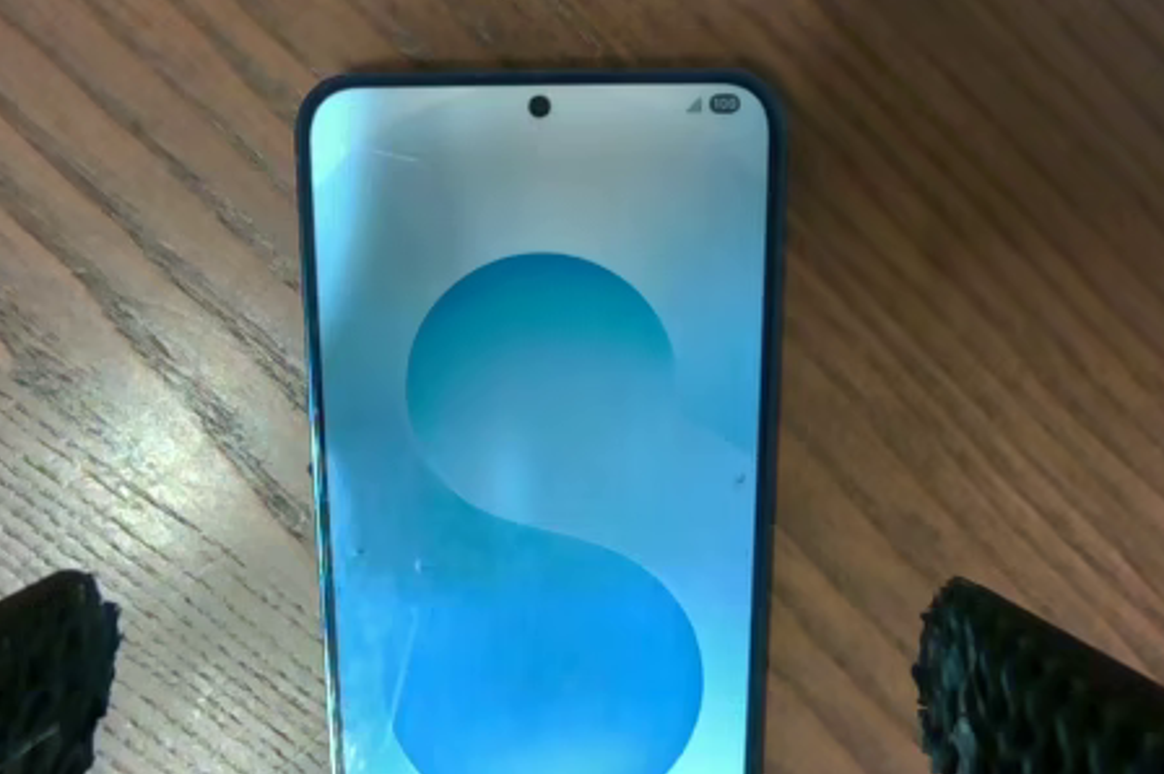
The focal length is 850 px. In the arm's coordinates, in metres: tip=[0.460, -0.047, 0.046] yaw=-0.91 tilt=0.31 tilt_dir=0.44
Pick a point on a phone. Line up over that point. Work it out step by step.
Phone: at (544, 209)
Going straight down, the gripper lands at: (498, 491)
Error right in the image ≈ 0.007 m
Error up in the image ≈ 0.046 m
Image right, in the arm's axes = (cos(yaw), sin(yaw)) = (cos(-0.91), sin(-0.91)) = (0.614, -0.790)
Image up, in the arm's axes = (-sin(yaw), cos(yaw)) = (0.790, 0.614)
Move = error right × image right + error up × image up = 0.007 × (0.614, -0.790) + 0.046 × (0.790, 0.614) = (0.041, 0.023) m
Target = tip + move = (0.460, -0.047) + (0.041, 0.023) = (0.501, -0.024) m
Distance to move = √(0.041² + 0.023²) = 0.047 m
Lined up before the move (within 0.02 m)? 0.047 ≥ 0.02, so no
